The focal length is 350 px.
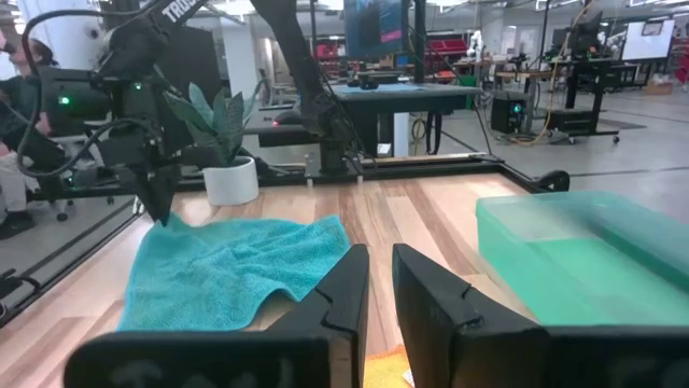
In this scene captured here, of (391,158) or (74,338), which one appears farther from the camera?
(391,158)

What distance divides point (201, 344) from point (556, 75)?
5.257 meters

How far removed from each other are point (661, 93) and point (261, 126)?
234.84 inches

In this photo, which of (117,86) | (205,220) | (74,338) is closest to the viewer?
(74,338)

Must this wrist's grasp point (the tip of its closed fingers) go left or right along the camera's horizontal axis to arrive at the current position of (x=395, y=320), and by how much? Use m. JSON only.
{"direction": "right", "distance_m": 0.038}

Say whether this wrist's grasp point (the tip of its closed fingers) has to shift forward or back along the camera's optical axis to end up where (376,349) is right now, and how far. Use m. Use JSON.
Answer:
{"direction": "forward", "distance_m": 0.195}

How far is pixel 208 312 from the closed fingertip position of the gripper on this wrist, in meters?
0.309

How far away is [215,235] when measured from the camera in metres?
0.517

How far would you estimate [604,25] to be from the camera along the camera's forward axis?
411.9 centimetres

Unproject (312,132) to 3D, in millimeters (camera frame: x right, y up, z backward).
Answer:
(-66, 129, -708)

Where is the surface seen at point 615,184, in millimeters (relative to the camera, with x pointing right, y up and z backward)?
(2298, 92, -2936)

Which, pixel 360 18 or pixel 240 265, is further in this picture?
pixel 360 18

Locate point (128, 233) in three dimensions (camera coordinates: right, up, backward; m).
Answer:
(-0.353, -0.061, -0.563)

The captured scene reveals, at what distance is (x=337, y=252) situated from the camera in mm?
452

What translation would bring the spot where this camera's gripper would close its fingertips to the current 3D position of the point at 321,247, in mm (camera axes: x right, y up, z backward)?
(-42, -48, -343)

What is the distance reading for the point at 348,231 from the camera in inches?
20.67

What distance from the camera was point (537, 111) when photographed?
4701 mm

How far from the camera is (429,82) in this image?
4.432 feet

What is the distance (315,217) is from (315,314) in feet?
1.705

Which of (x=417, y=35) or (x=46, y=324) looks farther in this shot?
(x=417, y=35)

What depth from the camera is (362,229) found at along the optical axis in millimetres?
530

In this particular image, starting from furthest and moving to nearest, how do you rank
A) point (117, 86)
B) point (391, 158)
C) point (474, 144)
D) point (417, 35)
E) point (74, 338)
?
1. point (474, 144)
2. point (417, 35)
3. point (391, 158)
4. point (117, 86)
5. point (74, 338)

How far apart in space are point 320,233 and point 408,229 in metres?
0.134

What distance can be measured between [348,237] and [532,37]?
4794mm

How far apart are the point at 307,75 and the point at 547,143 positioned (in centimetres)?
438.5

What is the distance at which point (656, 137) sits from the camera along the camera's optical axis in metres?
4.138

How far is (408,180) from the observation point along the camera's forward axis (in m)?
0.741
